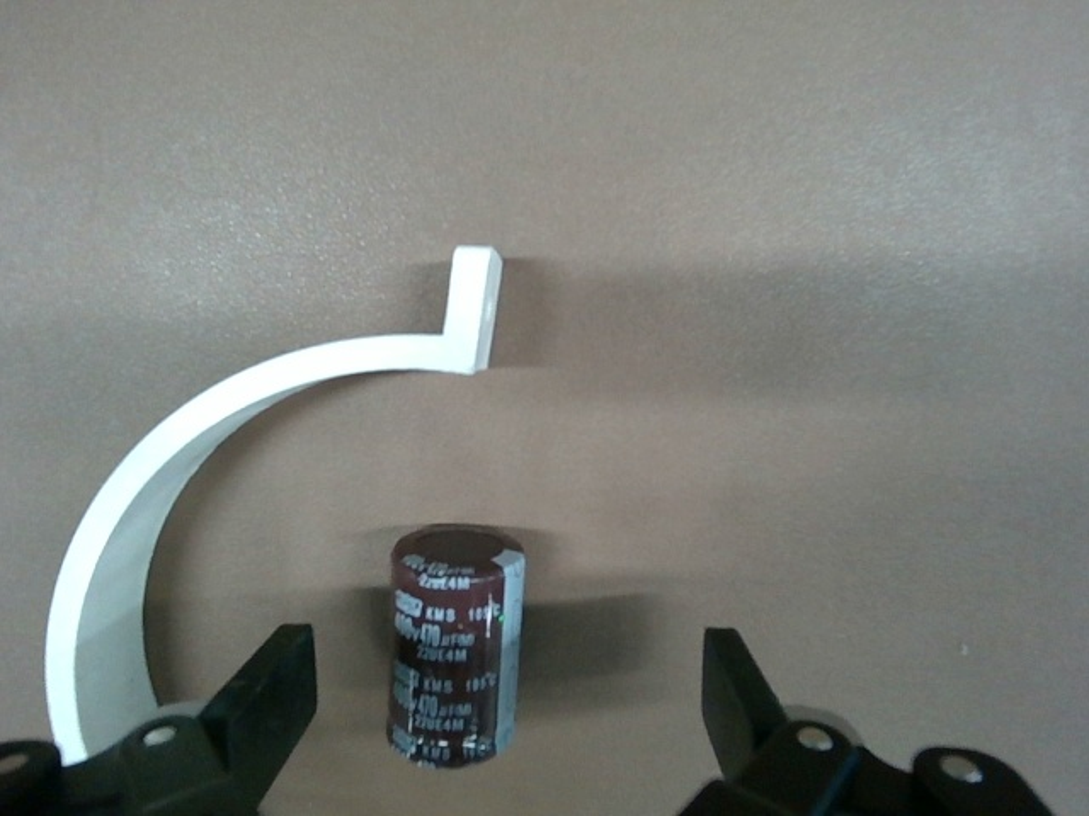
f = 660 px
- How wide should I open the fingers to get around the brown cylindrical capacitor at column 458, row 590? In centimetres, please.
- 2.6 centimetres
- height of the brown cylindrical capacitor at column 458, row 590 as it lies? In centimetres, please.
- 2.9 centimetres
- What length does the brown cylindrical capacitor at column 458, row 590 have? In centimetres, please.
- 5.2 centimetres
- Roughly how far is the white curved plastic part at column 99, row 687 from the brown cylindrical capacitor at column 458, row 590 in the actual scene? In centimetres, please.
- 8.9 centimetres
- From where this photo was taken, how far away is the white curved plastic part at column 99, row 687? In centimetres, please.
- 14.9 centimetres
